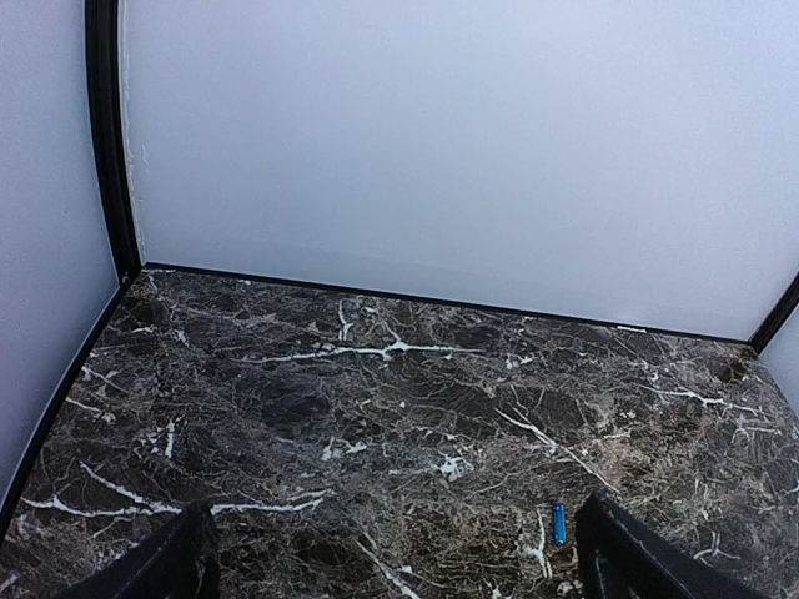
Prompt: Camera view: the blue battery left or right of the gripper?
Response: right

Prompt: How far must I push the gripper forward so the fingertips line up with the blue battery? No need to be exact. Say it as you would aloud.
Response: eighteen centimetres

